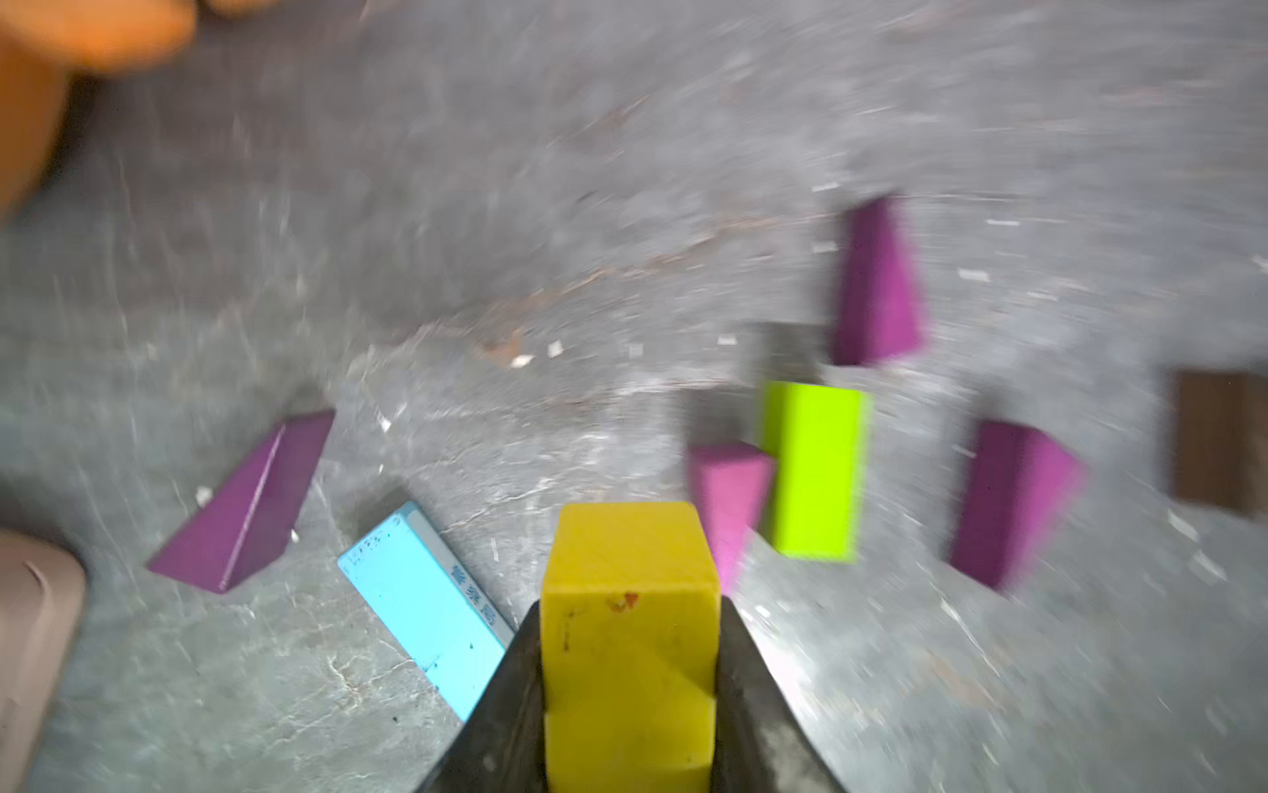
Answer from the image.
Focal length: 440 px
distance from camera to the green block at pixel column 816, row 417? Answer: 6.4 in
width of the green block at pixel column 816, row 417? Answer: 1.3 in
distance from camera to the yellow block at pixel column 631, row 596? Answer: 2.8 in
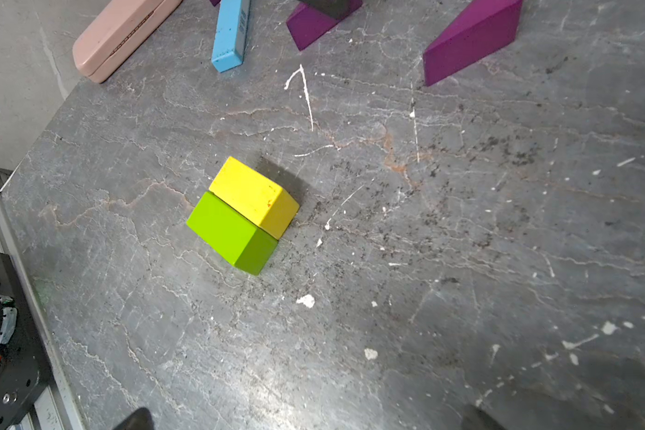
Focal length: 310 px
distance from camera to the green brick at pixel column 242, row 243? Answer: 8.1 in
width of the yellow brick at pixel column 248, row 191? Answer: 1.1 in
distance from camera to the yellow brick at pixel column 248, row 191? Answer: 8.5 in
